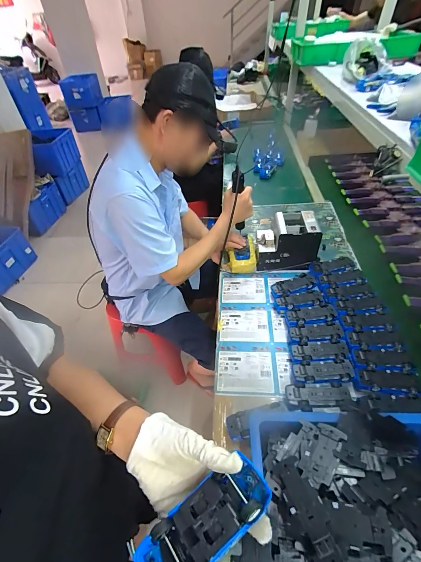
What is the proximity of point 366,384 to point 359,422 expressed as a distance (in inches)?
6.02

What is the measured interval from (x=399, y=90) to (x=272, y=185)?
0.566 meters

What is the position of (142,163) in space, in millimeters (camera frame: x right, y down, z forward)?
(-195, -329, 781)

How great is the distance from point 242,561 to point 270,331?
560 millimetres

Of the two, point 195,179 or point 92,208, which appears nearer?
point 92,208

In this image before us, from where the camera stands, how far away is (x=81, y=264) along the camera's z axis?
8.385 ft

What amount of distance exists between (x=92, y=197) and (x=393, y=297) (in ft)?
2.893

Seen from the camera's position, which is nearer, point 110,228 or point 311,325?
point 311,325

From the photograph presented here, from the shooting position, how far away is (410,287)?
0.790 meters

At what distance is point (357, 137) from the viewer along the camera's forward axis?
5.641 feet

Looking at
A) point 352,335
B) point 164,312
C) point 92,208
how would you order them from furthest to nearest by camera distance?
point 164,312, point 92,208, point 352,335

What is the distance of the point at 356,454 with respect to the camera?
0.407 m

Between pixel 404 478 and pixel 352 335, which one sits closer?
pixel 404 478

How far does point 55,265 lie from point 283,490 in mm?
2679

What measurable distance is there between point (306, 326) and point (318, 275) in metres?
0.213

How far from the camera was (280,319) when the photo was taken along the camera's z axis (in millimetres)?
764

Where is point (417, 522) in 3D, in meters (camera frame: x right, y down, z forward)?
(0.281, 0.330, 0.362)

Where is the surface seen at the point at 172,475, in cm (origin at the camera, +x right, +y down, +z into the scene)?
(-3.9, 19.6, 26.1)

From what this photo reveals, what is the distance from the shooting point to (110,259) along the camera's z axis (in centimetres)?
90.4

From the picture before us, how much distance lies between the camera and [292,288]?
2.638 ft

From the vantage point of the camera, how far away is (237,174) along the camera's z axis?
82.0 cm

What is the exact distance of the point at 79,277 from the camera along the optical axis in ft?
8.493

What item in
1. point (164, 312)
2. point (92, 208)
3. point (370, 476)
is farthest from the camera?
point (164, 312)
